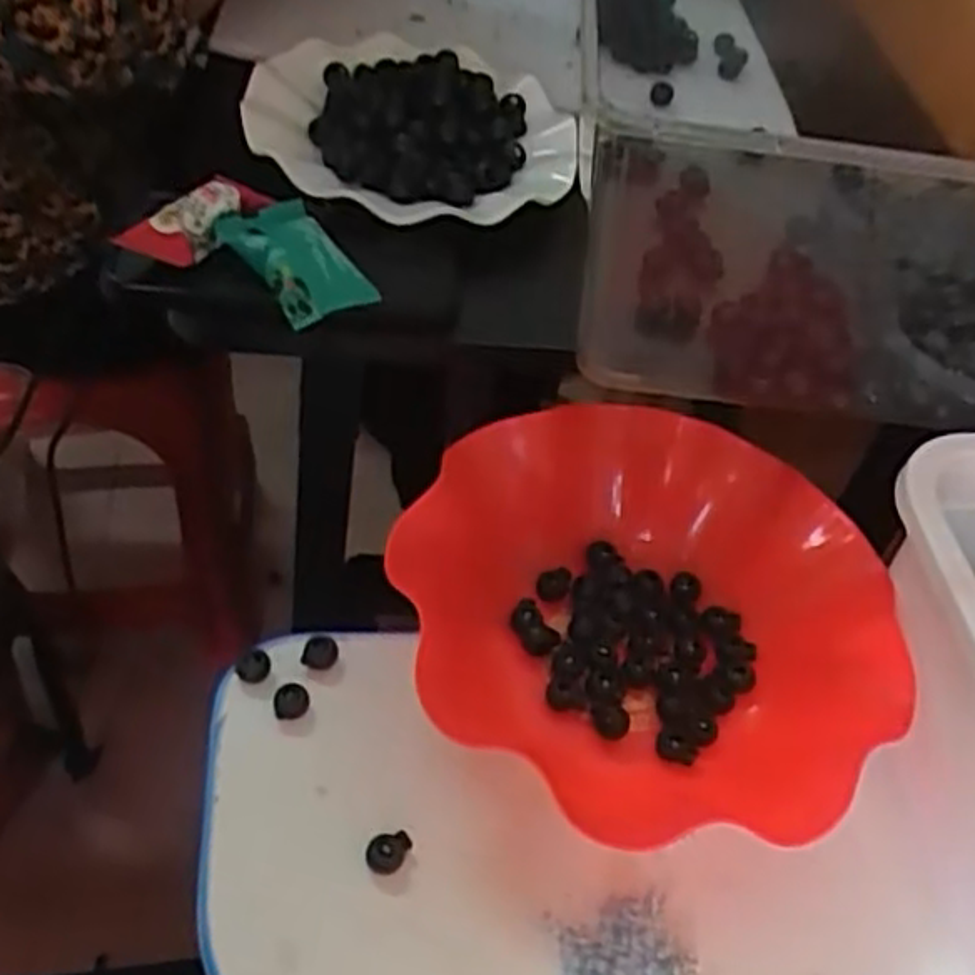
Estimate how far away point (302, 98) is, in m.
0.582
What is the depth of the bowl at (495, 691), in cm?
48.3
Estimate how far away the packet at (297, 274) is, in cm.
48.7
